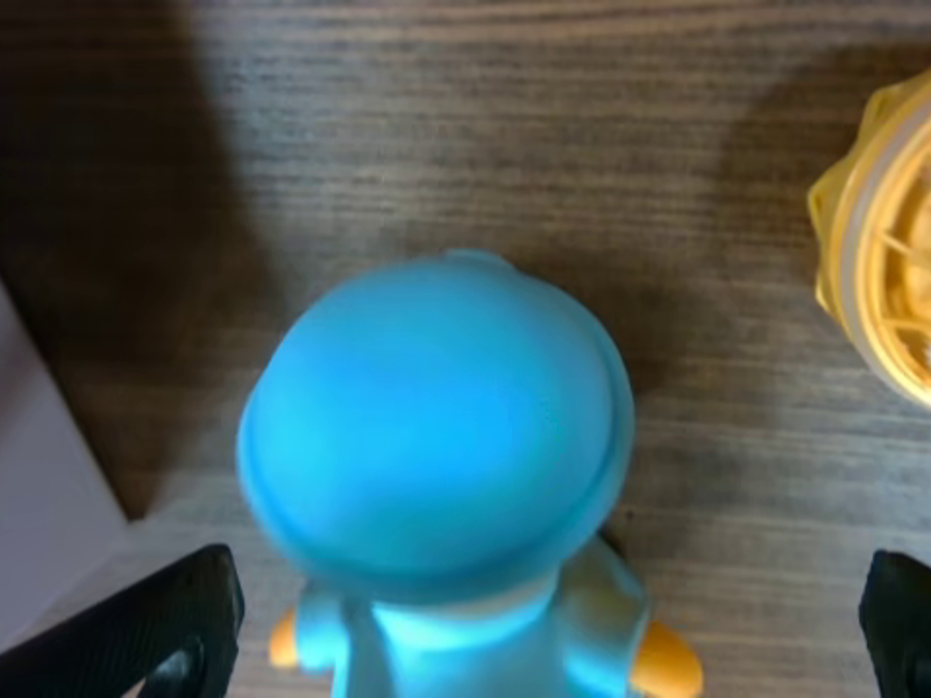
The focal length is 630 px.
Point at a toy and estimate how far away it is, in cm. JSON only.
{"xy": [439, 425], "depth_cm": 7.1}
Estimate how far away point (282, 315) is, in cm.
11.8
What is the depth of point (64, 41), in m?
0.103
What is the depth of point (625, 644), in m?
0.100
